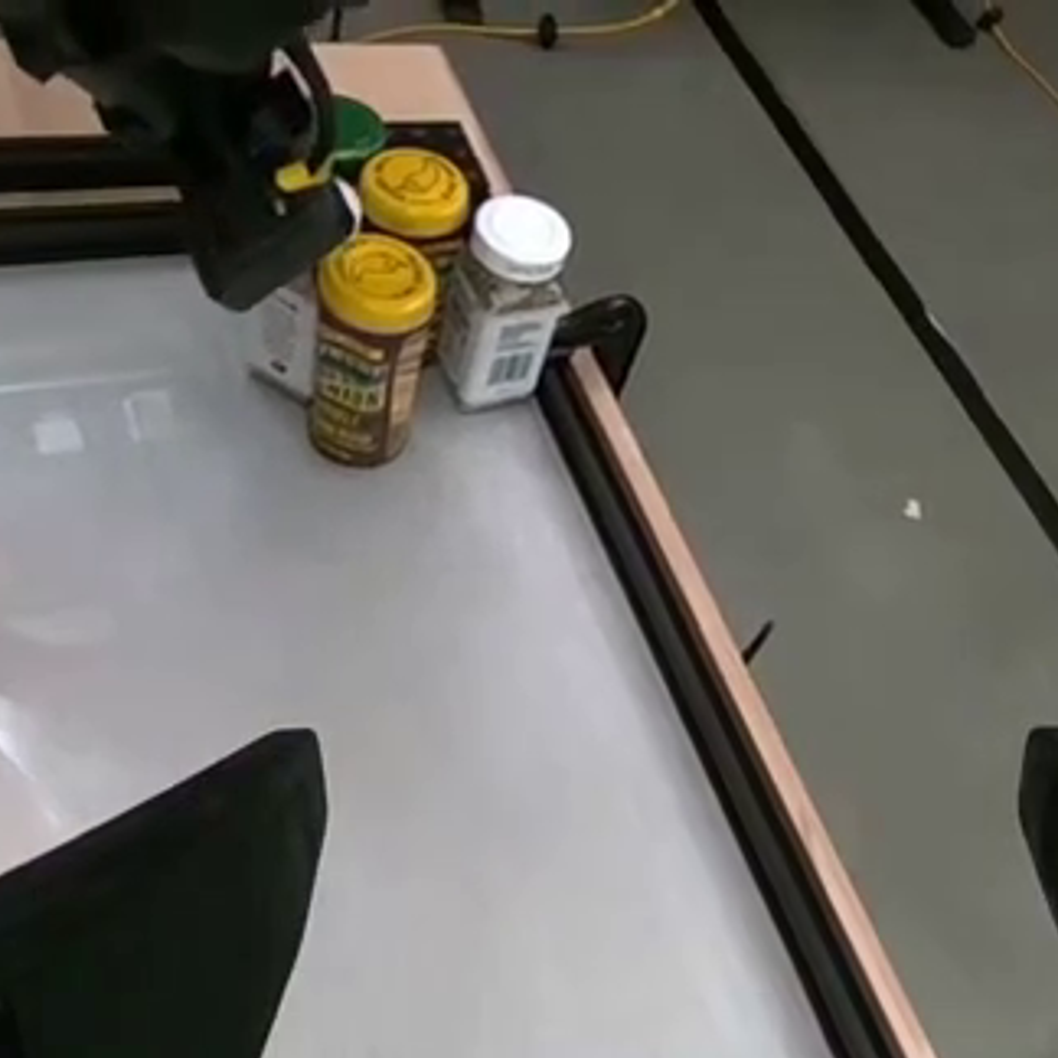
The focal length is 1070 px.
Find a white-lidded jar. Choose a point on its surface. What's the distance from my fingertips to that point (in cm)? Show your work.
Where the fingertips would meet: at (678, 774), depth ≈ 10.9 cm
White-lidded jar: at (504, 311), depth ≈ 50.4 cm
Ahead = object depth − fingertip depth = 50.4 − 10.9 = 39.5 cm
Right of the fingertips ≈ -4.4 cm
Down from the fingertips ≈ -15.2 cm
Total distance = √(ahead² + right² + down²) = √(39.5² + (-4.4)² + (-15.2)²) = 42.6 cm
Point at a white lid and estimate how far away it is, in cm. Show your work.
Position in the image: (517, 233)
Opposite edges: (471, 240), (569, 240)
Size in the image = 569 − 471 = 98 px
True size ≈ 4.6 cm
Distance from the camera = focal length × true size ÷ size in the image = 1070 × 4.6 ÷ 98 = 50.2 cm
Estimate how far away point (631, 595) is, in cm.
53.2
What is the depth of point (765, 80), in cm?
240.2
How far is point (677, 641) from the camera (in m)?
0.51
